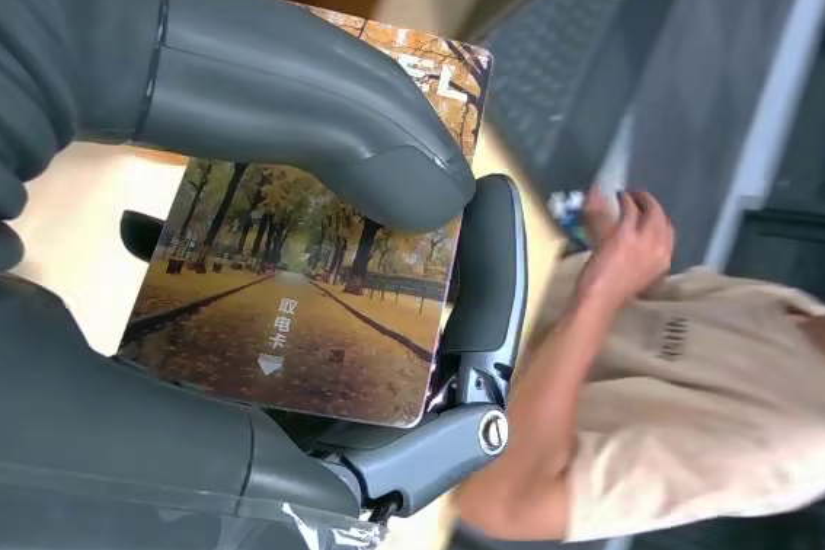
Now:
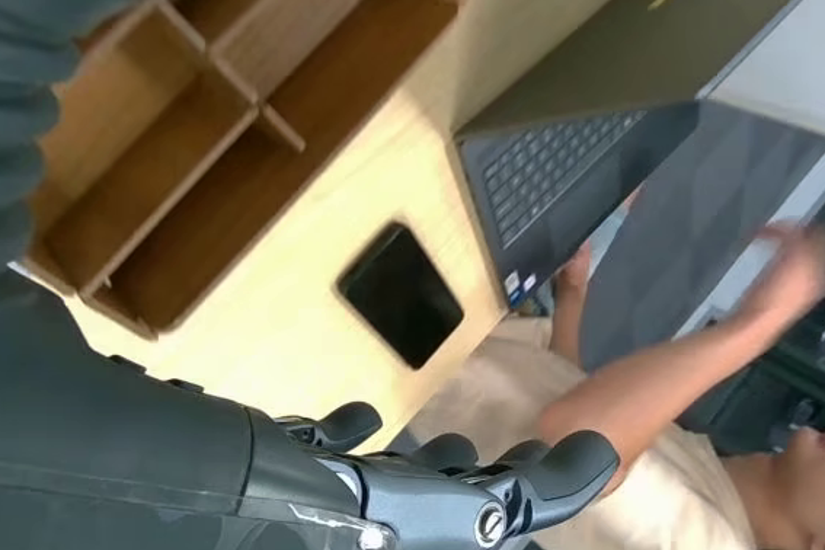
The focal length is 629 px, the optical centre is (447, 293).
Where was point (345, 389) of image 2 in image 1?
hidden
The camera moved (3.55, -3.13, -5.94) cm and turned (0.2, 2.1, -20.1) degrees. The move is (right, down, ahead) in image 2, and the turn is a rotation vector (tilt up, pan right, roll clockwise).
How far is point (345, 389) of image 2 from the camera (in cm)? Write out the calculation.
In image 1: hidden, so can't triangulate
Depth by eye: about 54.9 cm
